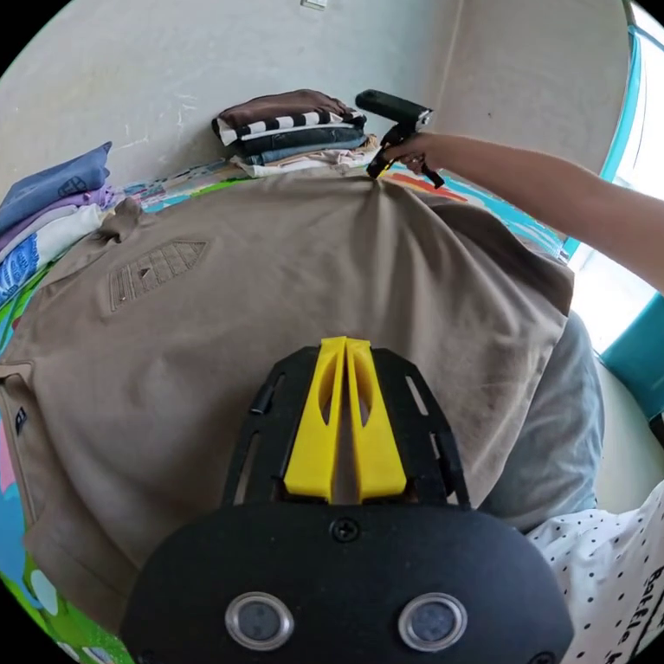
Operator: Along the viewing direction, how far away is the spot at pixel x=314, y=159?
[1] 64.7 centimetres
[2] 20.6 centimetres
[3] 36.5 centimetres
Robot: [1] 64.7 centimetres
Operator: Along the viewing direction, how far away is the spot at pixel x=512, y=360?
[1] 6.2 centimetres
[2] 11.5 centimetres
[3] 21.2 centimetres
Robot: [3] 21.2 centimetres
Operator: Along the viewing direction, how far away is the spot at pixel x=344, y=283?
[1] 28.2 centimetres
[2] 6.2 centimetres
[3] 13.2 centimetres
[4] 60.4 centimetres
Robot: [1] 28.2 centimetres
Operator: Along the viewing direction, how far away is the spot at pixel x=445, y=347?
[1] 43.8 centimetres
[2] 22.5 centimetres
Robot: [2] 22.5 centimetres
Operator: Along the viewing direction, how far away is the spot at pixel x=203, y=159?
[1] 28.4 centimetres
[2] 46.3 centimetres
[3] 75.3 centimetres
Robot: [3] 75.3 centimetres
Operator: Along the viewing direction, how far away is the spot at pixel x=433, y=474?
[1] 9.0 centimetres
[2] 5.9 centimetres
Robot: [2] 5.9 centimetres
